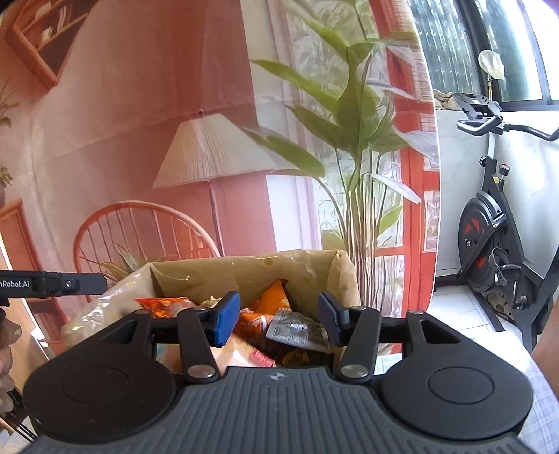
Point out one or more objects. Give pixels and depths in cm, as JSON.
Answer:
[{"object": "silver packet", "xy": [297, 330], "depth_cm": 21.7}, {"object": "orange packet", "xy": [257, 323], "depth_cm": 22.9}, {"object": "exercise bike", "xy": [496, 224], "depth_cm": 79.0}]

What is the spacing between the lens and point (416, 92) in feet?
1.402

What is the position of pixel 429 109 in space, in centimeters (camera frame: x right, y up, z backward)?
(32.4, 25.6, -43.7)

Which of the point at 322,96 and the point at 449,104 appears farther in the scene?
the point at 449,104

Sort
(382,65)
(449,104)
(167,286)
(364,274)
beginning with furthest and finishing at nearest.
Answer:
1. (449,104)
2. (364,274)
3. (382,65)
4. (167,286)

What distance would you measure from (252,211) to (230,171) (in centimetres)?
8.6

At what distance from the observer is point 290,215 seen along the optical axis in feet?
1.633

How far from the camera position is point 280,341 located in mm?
208

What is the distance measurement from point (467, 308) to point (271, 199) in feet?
3.996

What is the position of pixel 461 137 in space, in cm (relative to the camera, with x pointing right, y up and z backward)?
(105.0, 52.9, -113.0)

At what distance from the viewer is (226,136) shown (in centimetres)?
44.3

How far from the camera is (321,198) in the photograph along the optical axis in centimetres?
49.2

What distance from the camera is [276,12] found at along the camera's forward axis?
0.370m

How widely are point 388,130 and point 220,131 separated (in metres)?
0.319

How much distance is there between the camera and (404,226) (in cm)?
50.9

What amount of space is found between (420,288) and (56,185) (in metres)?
0.902

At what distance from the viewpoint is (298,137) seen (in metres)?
0.454
